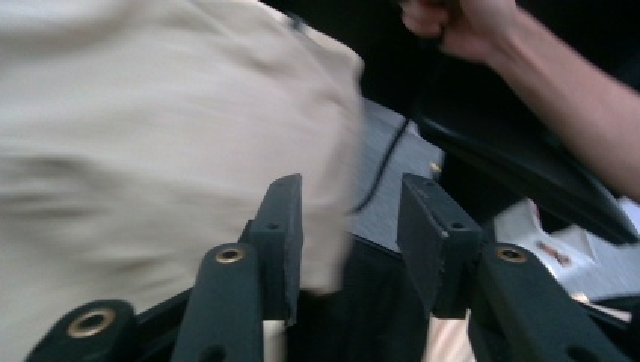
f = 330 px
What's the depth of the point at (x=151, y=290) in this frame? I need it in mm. approximately 154 mm
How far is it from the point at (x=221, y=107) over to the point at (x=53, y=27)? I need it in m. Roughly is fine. approximately 0.13 m
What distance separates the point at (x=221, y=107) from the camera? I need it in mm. approximately 252 mm
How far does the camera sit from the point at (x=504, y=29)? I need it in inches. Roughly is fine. approximately 10 in
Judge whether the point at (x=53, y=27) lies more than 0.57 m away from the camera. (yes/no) no
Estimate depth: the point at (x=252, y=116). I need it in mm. approximately 260 mm
